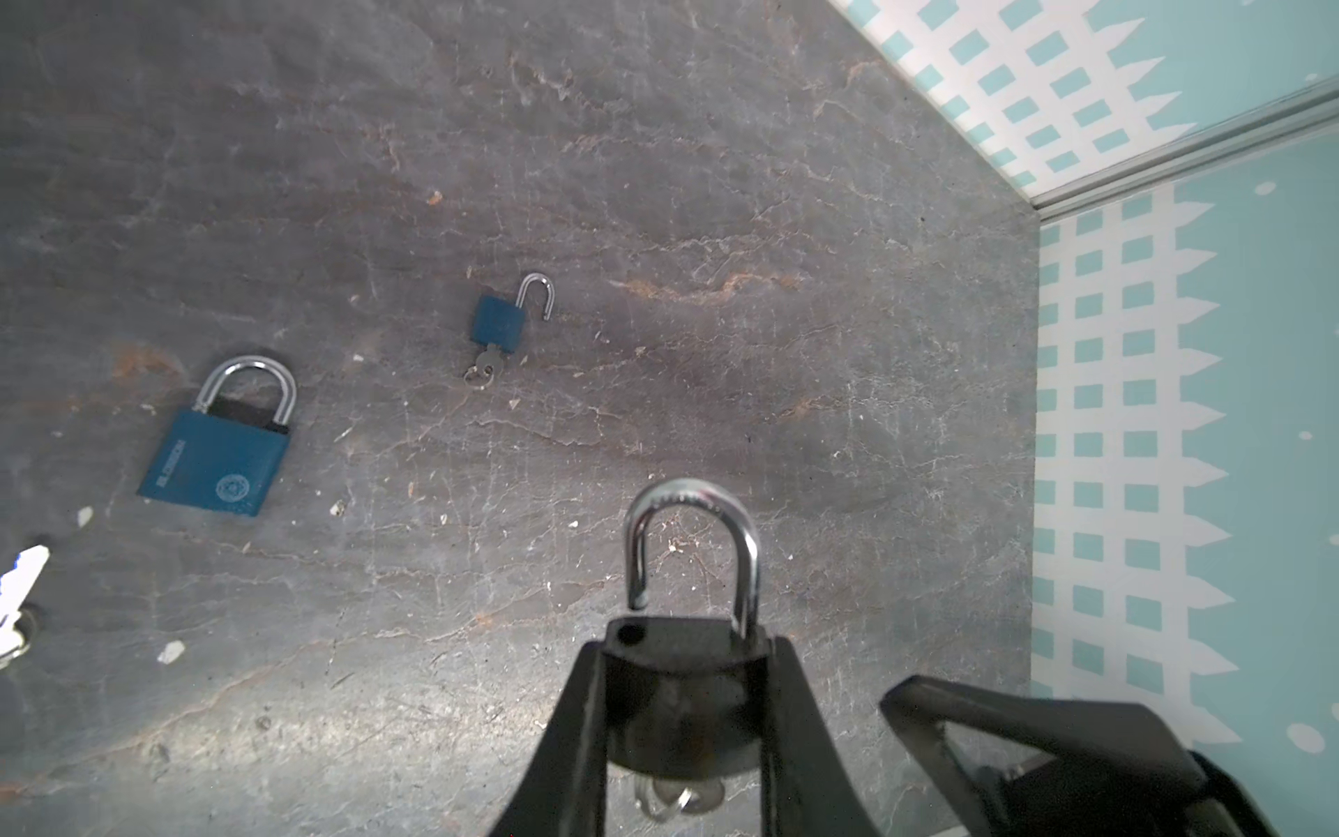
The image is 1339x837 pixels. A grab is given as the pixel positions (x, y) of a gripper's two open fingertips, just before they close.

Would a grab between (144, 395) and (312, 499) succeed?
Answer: Yes

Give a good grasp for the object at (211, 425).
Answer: [[151, 405], [319, 453]]

